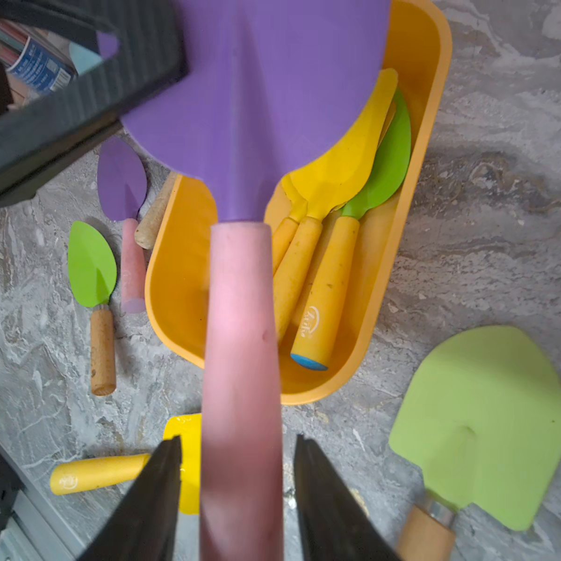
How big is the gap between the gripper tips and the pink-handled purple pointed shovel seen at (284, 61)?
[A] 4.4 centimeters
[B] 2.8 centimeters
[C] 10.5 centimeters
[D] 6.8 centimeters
C
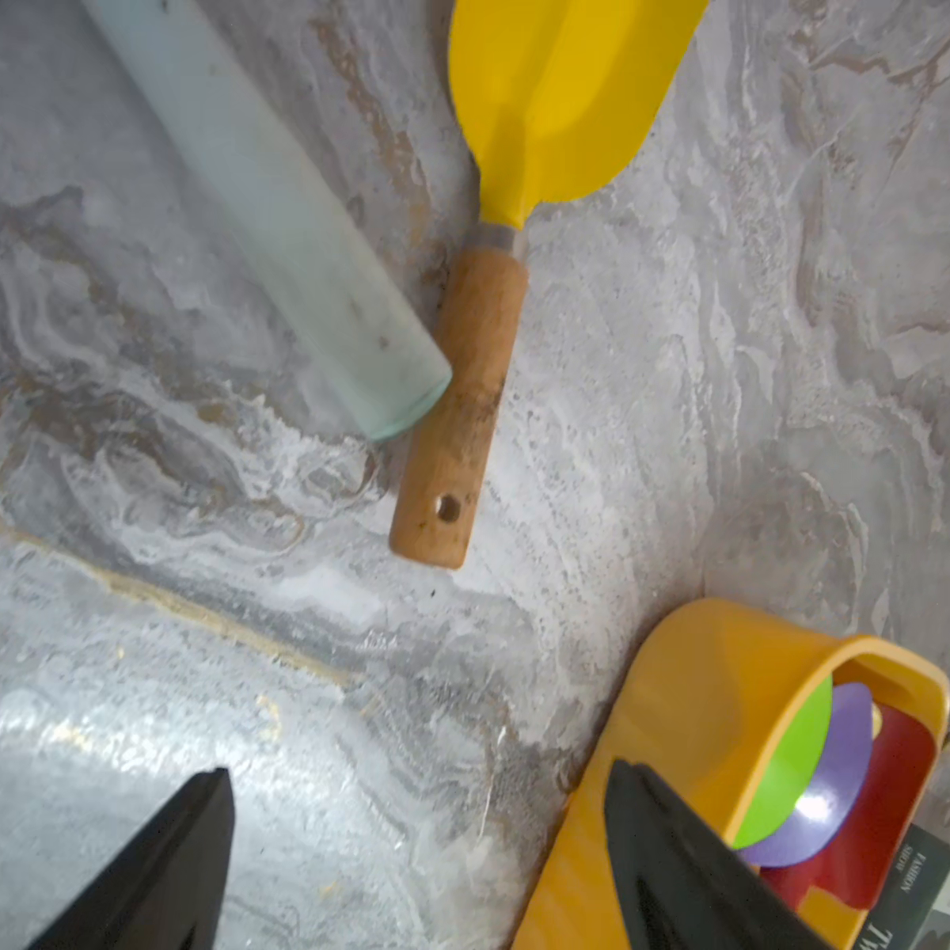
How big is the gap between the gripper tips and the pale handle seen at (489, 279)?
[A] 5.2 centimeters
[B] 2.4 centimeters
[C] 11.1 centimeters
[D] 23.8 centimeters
C
